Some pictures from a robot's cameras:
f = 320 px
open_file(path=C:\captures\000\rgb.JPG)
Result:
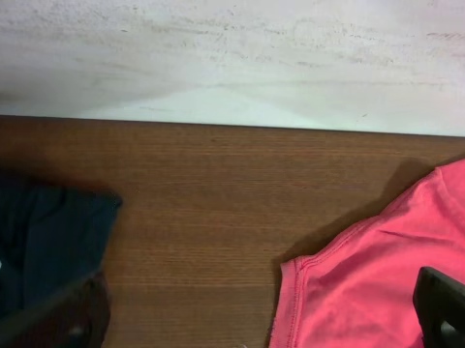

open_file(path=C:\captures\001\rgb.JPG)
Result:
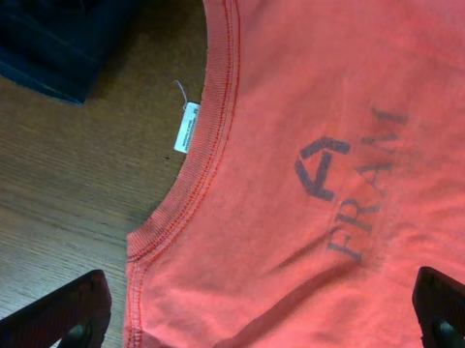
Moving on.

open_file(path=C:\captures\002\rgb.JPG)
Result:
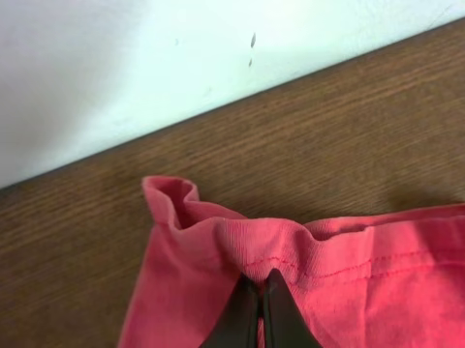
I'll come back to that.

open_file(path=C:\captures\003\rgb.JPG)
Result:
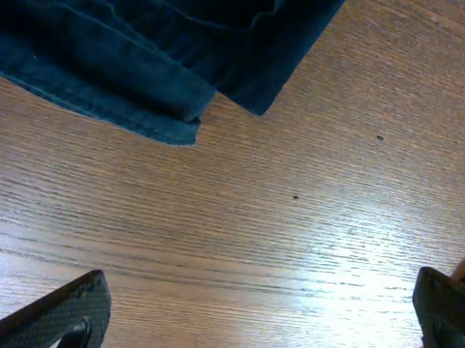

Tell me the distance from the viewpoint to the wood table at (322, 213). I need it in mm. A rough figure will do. Somewhere near 170 mm.
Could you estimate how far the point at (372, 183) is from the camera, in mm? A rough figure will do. Its depth is about 165 mm.
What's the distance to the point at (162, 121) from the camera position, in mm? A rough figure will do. It's 113 mm away.
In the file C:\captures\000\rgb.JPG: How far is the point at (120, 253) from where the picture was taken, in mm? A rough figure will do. The point at (120, 253) sits about 273 mm away.
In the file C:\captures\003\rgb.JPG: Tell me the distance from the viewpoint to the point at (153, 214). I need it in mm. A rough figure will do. Roughly 163 mm.
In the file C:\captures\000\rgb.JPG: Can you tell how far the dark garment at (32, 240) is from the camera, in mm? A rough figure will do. Maybe 227 mm.
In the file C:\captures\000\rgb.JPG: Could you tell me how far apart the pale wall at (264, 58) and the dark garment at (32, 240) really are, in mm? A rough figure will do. Just about 199 mm.
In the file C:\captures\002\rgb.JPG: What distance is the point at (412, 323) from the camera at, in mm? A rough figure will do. 111 mm from the camera.
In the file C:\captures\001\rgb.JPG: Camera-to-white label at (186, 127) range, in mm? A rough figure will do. Around 208 mm.
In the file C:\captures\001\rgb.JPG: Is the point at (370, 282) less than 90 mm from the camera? no
